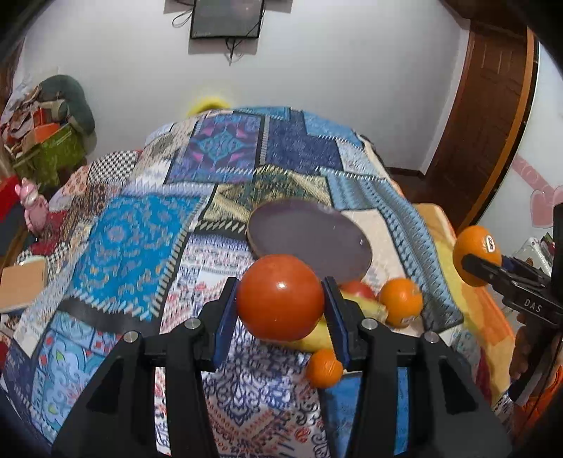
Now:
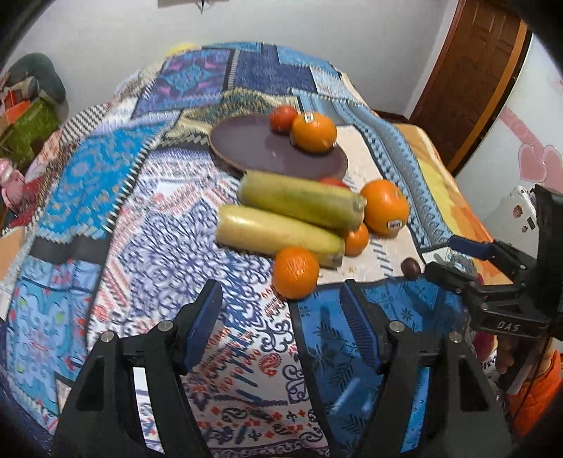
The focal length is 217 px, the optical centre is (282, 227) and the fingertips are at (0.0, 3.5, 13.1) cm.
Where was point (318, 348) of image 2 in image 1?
[339, 421]
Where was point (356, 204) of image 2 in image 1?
[379, 316]
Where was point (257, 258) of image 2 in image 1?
[293, 353]
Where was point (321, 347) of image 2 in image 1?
[341, 420]
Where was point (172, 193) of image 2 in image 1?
[214, 284]
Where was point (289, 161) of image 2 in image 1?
[320, 254]
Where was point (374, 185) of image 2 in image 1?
[394, 285]
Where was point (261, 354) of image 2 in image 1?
[296, 427]
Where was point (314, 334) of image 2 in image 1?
[336, 411]
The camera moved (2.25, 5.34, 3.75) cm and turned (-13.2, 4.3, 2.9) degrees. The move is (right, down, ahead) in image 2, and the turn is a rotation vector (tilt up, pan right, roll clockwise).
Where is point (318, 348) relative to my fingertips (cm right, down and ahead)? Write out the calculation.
In image 1: (339, 421)
Lens distortion: too large to triangulate
Depth by eye ~ 13.1 cm
Right of the camera ~ 2.5 cm
Down from the camera ~ 8.3 cm
From the fingertips = (right, down, depth) - fingertips = (2.5, 8.3, 13.1) - (0.0, 3.5, 13.1) = (2.5, 4.8, 0.0) cm
Would closing now pinch that exact spot? no
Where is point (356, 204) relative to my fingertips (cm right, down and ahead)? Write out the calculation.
In image 1: (379, 316)
Lens distortion: too large to triangulate
Depth by eye ~ 15.5 cm
Right of the camera ~ 5.6 cm
Down from the camera ~ -1.7 cm
From the fingertips = (right, down, depth) - fingertips = (5.6, -1.7, 15.5) - (0.0, 3.5, 13.1) = (5.6, -5.2, 2.4) cm
Would closing now pinch that exact spot? no
